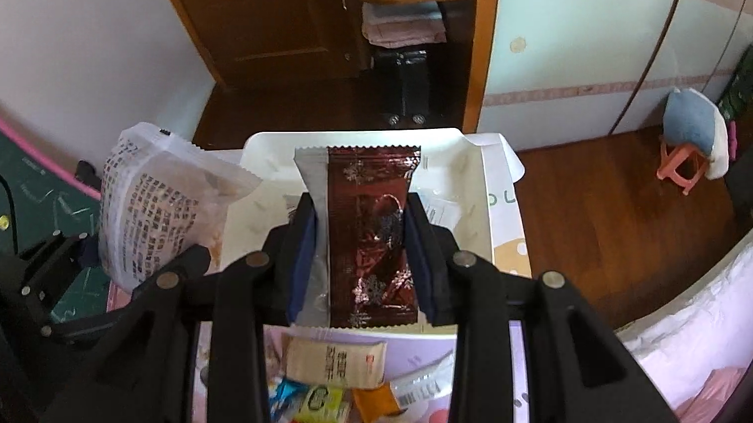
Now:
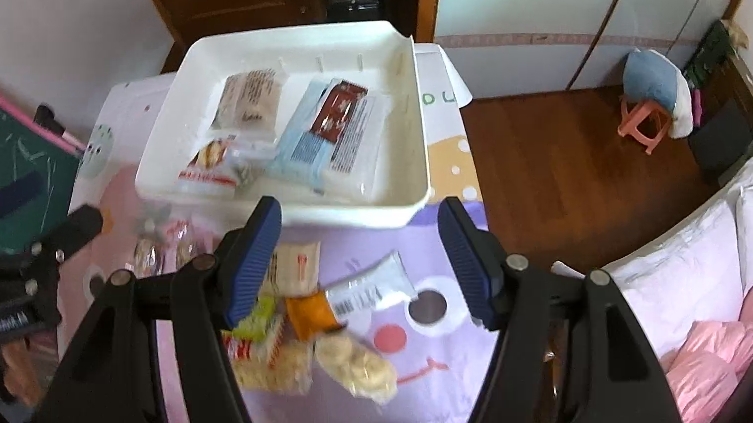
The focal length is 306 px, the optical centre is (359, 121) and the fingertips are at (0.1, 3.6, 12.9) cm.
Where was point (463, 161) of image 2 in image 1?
[522, 264]
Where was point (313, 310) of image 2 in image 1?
[379, 400]
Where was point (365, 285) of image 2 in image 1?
[426, 381]
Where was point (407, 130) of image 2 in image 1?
[473, 237]
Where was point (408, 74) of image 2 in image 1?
[474, 180]
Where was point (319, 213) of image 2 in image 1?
[379, 333]
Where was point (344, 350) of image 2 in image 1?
out of view
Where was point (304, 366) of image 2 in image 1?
out of view
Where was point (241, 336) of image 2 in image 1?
out of view
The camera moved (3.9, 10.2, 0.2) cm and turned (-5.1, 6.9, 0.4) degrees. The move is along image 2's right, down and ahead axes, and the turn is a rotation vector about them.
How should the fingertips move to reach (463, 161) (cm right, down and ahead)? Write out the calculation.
In image 1: (522, 264)
Lens distortion: too large to triangulate
Depth by eye ≈ 35.1 cm
Right of the camera ≈ 12.6 cm
Down from the camera ≈ 4.8 cm
From the fingertips = (right, down, depth) - fingertips = (12.6, 4.8, 35.1) - (0.1, 3.6, 12.9) = (12.5, 1.2, 22.2) cm
Between the fingers? no
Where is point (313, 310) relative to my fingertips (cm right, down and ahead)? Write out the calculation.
In image 1: (379, 400)
Lens distortion: too large to triangulate
Depth by eye ≈ 25.3 cm
Right of the camera ≈ -4.4 cm
Down from the camera ≈ 18.3 cm
From the fingertips = (right, down, depth) - fingertips = (-4.4, 18.3, 25.3) - (0.1, 3.6, 12.9) = (-4.5, 14.7, 12.4) cm
Between the fingers? no
